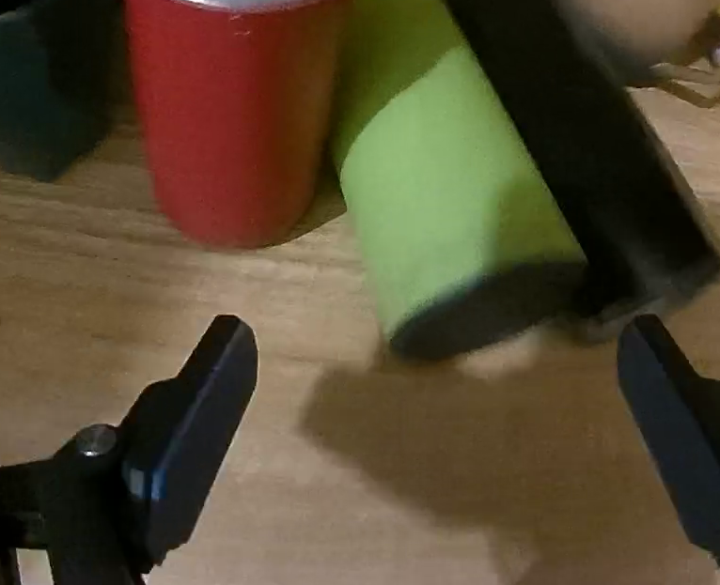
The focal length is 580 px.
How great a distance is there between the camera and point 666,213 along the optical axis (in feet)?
0.566

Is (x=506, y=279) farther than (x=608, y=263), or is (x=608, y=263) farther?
(x=608, y=263)

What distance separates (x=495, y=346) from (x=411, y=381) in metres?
0.035

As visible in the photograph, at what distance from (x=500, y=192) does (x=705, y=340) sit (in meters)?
0.140

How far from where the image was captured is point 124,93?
22.4 centimetres

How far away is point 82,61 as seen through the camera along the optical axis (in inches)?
6.15

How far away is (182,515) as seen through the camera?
8.2 cm

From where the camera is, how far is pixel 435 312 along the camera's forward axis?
15.8 centimetres

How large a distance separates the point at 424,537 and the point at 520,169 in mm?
120

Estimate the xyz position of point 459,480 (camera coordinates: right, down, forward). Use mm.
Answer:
(31, 63, 183)

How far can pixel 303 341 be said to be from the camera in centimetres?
19.6

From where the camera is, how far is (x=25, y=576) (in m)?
0.142

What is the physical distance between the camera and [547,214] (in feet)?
0.526

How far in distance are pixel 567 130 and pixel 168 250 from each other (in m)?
0.150

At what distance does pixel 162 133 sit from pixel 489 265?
99 millimetres

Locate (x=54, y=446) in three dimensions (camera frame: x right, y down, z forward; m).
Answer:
(-0.098, 0.053, 0.162)

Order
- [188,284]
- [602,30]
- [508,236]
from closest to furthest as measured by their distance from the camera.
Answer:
[508,236] < [188,284] < [602,30]

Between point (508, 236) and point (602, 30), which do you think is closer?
point (508, 236)

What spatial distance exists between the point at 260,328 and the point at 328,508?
0.064 m

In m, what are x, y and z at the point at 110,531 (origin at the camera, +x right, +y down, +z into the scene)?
(-0.033, 0.033, 0.067)

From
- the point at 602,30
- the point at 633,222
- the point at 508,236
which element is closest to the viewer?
the point at 508,236

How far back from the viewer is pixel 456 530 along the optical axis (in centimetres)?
17.5

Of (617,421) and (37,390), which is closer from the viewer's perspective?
(37,390)
